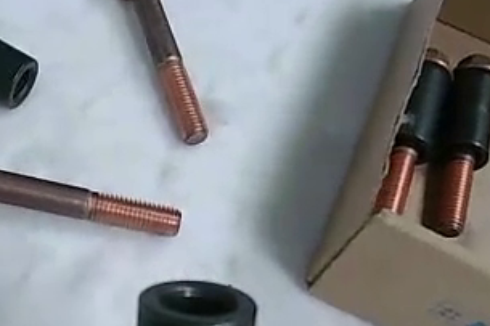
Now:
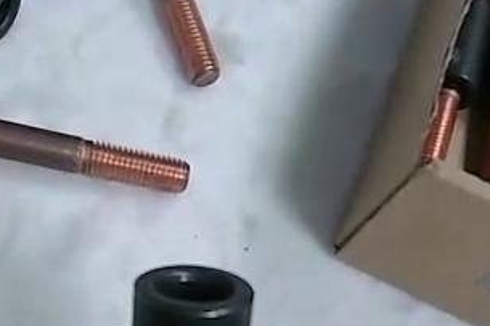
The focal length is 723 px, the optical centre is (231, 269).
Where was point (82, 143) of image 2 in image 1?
[89, 194]
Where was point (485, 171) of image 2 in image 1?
[440, 218]
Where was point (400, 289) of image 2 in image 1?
[365, 321]
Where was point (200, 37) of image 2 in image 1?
[191, 103]
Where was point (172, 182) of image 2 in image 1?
[166, 227]
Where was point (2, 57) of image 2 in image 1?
[21, 120]
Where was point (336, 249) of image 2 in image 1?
[308, 286]
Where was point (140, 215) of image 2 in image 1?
[138, 256]
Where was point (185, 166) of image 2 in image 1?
[177, 213]
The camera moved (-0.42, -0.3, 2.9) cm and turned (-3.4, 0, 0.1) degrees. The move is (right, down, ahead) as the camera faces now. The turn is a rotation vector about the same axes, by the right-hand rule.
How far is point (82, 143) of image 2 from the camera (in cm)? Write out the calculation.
Match in image 1: (89, 194)
Lens distortion: small
Corrected for the turn = (89, 194) rotated by (3.4, 0, -0.1) degrees = (88, 151)
Shift in y = 151 − 143 = 8 px, too small to triangulate
Depth ≈ 18.2 cm
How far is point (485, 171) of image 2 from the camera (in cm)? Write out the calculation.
Match in image 1: (440, 218)
Lens distortion: small
Corrected for the turn = (440, 218) rotated by (3.4, 0, -0.1) degrees = (441, 174)
Shift in x = 441 − 485 = -44 px
Pixels from centre = 441 − 231 = 210 px
Depth = (focal length × move right − pixels from centre × move ahead) ÷ shift = (723 × (-0.42) − 210 × 2.9) ÷ (-44) = (-303.66 − 609) ÷ (-44) = -912.66 ÷ (-44) = 20.7 cm
